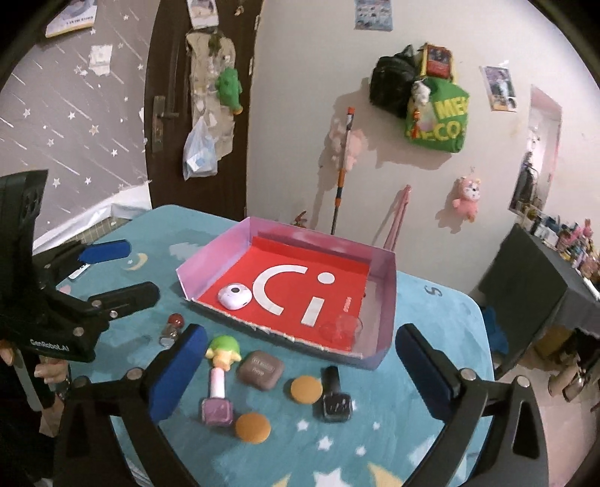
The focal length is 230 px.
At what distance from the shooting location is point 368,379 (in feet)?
0.878

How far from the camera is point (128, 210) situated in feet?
2.244

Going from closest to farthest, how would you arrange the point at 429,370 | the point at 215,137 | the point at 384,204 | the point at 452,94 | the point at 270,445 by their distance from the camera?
the point at 429,370 < the point at 270,445 < the point at 452,94 < the point at 215,137 < the point at 384,204

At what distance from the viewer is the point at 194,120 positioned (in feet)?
2.876

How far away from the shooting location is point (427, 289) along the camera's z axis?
432 millimetres

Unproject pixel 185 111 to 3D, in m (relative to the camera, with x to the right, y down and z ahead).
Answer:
(-0.547, -0.703, 0.821)

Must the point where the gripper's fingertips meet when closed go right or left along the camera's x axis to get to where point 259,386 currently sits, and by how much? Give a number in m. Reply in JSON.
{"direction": "left", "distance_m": 0.050}

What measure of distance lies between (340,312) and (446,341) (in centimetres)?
19.8

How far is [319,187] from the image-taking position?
138.6 centimetres

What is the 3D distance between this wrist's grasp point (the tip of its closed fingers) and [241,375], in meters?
0.176

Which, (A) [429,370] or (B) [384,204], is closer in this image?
(A) [429,370]

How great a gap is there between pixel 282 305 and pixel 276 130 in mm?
1290

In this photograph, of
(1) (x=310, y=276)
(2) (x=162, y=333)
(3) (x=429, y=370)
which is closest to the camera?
(3) (x=429, y=370)

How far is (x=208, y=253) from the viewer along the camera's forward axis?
37.9 centimetres

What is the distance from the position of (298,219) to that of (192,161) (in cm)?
79.0

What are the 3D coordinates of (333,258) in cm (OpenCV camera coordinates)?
(6.6, -0.3, 45.1)

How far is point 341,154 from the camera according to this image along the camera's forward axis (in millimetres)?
1133

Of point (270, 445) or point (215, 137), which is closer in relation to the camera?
point (270, 445)

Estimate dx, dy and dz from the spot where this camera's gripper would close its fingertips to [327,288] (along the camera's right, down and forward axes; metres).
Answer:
(0.048, 0.015, 0.283)

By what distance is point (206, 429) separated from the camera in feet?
0.629

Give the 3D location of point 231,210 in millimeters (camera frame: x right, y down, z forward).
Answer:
(-477, -344, 1516)

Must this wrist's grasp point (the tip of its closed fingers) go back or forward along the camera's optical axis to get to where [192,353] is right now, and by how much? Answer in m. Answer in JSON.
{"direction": "back", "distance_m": 0.039}

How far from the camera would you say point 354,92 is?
39.44 inches

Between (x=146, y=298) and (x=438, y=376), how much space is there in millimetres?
167

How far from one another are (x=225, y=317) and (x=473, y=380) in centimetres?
30.4

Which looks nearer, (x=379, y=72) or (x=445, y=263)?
(x=379, y=72)

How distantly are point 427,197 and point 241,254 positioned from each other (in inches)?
45.37
